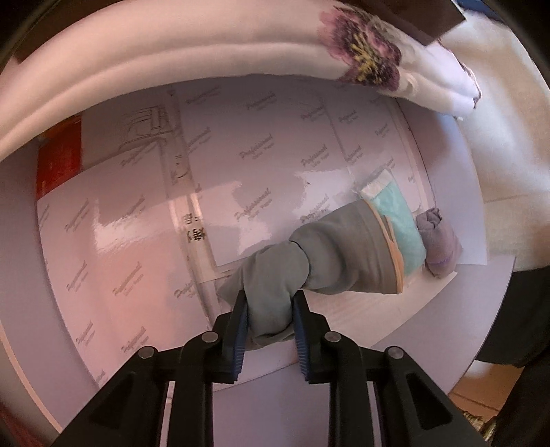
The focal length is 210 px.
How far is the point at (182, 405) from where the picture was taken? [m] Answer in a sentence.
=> The camera sees the point at (182, 405) at a depth of 0.040 metres.
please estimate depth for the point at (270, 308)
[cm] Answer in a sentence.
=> Seen from the camera, the point at (270, 308) lies at a depth of 10.2 centimetres.
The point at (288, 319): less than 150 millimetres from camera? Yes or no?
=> Yes.
